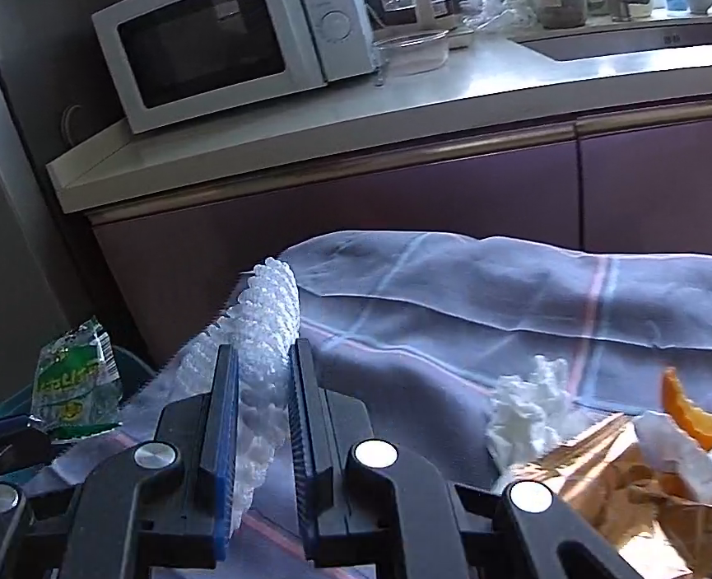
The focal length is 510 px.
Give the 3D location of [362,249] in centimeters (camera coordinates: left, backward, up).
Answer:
(-0.6, -46.2, 3.6)

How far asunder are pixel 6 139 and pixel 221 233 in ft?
1.18

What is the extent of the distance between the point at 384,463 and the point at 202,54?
83.8cm

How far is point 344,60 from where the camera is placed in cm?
76.1

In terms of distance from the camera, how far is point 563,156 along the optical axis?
0.61 metres

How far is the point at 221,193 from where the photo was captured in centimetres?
66.7

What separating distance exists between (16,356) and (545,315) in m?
0.86

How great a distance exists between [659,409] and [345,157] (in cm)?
49.3

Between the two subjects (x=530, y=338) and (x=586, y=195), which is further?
(x=586, y=195)

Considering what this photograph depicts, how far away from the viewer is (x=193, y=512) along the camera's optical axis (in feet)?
0.22

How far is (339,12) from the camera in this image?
717mm

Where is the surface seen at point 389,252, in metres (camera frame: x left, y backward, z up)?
(-0.030, -0.441, 0.032)

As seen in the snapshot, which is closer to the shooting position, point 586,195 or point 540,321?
point 540,321

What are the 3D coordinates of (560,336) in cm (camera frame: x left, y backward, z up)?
(-14.2, -32.8, -3.4)

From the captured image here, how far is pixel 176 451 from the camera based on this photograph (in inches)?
2.96

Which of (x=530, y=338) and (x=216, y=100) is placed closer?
(x=530, y=338)

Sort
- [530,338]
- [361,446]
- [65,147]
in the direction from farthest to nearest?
[65,147] > [530,338] > [361,446]

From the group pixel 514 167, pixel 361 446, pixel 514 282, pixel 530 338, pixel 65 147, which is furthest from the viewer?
pixel 65 147

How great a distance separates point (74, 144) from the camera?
735 millimetres

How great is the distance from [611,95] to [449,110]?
225mm

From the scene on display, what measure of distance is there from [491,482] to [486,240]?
0.23m

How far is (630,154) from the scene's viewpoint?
602 millimetres

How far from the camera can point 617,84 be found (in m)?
0.55
